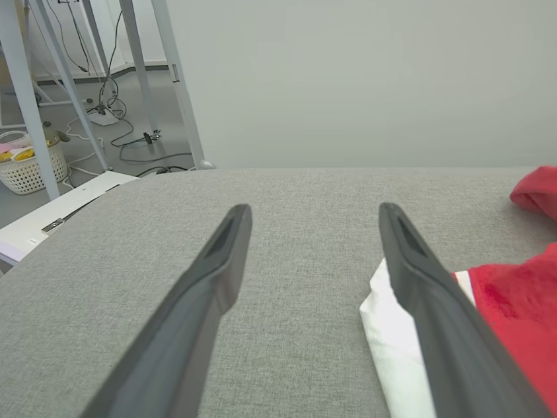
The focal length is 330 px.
Euclidean the spot at pixel (x=378, y=181)–the white basket at (x=27, y=164)	51.2 inches.
distance camera to the white basket at (x=27, y=164)	46.5 inches.
extra depth of the spot at pixel (x=312, y=110) over the spot at pixel (x=450, y=44)	4.8 inches.
